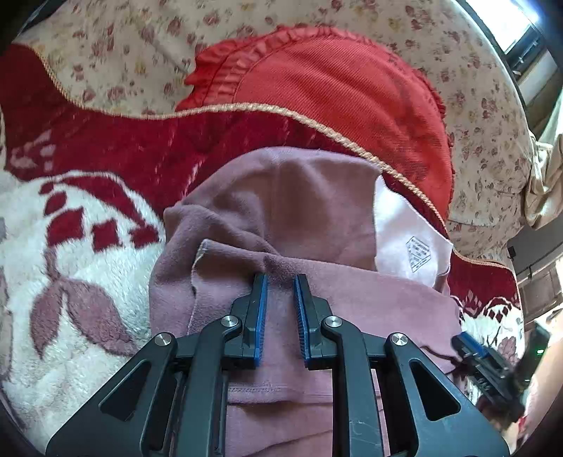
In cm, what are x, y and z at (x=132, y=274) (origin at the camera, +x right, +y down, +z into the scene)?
(-8.5, 2.6, 10.4)

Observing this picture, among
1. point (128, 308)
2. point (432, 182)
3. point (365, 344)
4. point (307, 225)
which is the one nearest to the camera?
point (365, 344)

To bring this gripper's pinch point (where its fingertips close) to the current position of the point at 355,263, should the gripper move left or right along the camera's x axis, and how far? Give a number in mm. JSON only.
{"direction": "right", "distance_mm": 59}

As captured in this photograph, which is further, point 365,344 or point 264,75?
point 264,75

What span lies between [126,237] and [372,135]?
0.708 feet

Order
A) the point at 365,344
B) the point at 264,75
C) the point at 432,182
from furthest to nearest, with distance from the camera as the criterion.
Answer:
the point at 432,182, the point at 264,75, the point at 365,344

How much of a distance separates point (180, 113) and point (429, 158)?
0.278m

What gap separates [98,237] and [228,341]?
0.351ft

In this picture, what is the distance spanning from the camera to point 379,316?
6.05 inches

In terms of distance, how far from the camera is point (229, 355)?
64 millimetres

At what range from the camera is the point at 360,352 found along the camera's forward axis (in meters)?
0.062

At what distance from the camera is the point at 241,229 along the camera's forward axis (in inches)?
4.67

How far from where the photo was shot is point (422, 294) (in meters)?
0.189

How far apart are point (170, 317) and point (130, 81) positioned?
331 millimetres

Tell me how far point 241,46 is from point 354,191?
19.9cm

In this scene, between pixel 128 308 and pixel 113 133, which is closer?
pixel 128 308

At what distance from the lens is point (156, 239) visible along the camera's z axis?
12.3 cm

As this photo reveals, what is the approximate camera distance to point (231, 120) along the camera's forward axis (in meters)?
0.151

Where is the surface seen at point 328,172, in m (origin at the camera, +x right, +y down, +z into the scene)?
(0.033, -0.039, 0.139)

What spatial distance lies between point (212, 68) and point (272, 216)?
0.187m

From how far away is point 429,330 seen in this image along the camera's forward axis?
17.8 centimetres

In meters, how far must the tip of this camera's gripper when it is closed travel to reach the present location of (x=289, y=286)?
0.013

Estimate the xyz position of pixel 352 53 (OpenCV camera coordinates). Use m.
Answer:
(0.076, -0.184, 0.160)

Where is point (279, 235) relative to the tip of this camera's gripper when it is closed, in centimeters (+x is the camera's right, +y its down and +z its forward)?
(0.1, -3.2, 0.4)

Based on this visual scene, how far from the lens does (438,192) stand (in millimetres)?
225

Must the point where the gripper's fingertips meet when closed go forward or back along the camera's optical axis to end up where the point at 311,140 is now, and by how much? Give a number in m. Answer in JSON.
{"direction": "forward", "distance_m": 0.022}
